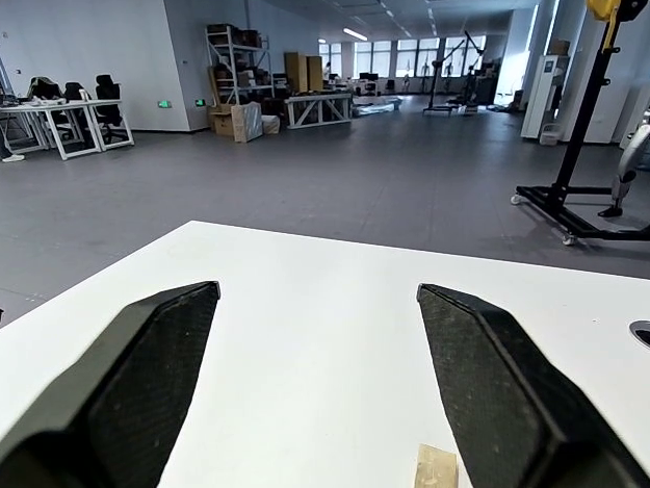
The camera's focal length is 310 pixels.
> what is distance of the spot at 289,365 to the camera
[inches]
Roughly 11.6 in.
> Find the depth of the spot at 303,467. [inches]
Roughly 8.3 in.
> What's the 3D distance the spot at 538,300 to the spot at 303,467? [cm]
The distance is about 32.8 cm.
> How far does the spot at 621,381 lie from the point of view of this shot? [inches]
About 10.6 in.
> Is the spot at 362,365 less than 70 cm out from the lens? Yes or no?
Yes
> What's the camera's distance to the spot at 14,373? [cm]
28.3 cm or so.
